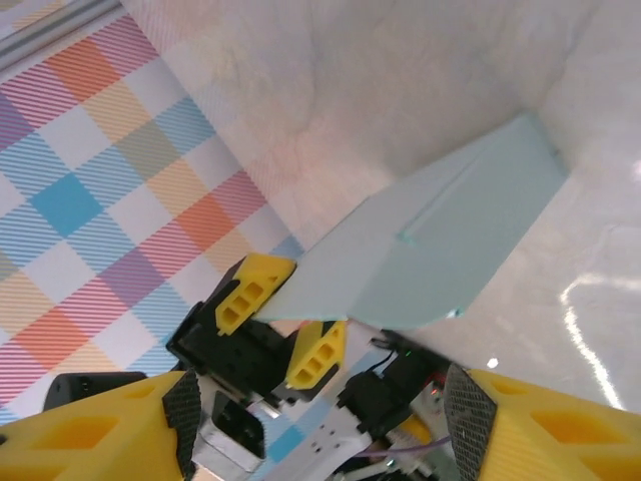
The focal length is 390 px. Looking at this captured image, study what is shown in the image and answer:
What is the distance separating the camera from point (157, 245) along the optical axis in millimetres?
769

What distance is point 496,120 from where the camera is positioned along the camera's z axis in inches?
8.26

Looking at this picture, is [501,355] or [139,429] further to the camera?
[501,355]

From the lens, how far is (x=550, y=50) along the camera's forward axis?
0.16 metres

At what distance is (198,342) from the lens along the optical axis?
26.4 cm

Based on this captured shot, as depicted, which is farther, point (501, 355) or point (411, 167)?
point (501, 355)

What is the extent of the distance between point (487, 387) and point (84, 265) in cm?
79.6

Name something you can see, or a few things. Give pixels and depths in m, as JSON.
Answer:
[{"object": "paper box", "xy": [441, 241], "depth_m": 0.156}]

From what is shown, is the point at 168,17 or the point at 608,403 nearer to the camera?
the point at 608,403

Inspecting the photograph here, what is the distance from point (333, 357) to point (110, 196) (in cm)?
63.2

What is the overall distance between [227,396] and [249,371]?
0.096 feet

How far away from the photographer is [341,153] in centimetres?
38.4

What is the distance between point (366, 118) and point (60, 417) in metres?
0.28

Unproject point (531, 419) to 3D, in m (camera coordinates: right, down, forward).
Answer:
(0.037, 0.030, 0.066)

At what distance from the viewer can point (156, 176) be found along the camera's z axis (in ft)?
2.50

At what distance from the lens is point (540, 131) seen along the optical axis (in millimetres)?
193

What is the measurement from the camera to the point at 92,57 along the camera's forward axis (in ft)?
2.33

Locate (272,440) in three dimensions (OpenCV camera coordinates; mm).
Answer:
(-93, 431, 850)
